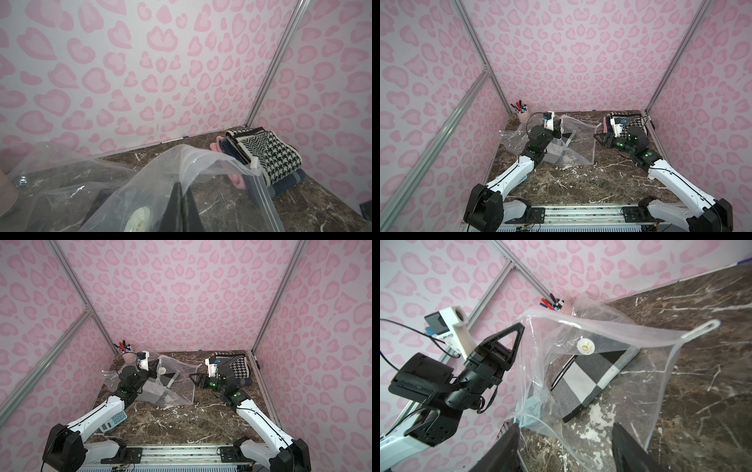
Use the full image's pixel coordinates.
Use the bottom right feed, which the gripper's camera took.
Which way is the checked blanket at column 581, row 378, left or right of the gripper jaws?
Right.

Forward distance along the tool axis, fingertips to the checked blanket at column 581, row 378, in inches? No need to be exact.
About 12 inches.

